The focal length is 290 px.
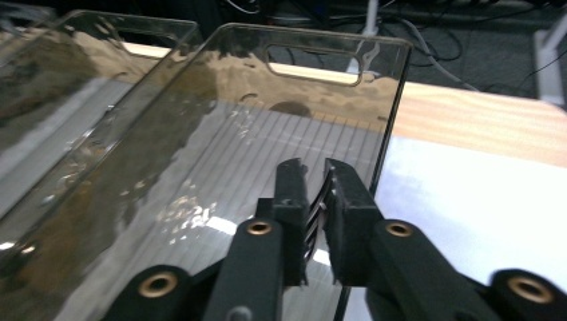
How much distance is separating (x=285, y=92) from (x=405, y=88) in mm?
121

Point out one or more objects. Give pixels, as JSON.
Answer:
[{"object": "fork", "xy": [314, 214]}]

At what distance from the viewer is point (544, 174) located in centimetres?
20.9

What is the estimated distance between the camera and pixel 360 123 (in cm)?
25.6

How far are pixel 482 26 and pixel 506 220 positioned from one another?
1.639 metres

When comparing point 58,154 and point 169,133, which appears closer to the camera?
point 169,133

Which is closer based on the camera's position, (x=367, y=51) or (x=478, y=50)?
(x=367, y=51)

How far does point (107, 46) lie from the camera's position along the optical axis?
12.55 inches

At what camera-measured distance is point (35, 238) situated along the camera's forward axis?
0.145 m

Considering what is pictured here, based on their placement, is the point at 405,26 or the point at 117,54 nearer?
the point at 117,54

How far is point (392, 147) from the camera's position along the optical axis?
0.236 m

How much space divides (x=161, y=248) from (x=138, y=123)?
3.54 inches

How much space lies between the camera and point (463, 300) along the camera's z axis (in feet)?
0.155

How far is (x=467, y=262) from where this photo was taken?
180 mm

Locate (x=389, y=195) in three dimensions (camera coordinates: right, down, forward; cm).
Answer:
(7.8, 2.6, 21.3)

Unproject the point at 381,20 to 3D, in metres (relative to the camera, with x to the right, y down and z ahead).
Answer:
(0.519, -0.737, 1.525)

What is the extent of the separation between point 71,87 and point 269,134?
0.786ft

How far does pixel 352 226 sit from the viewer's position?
7.2 cm
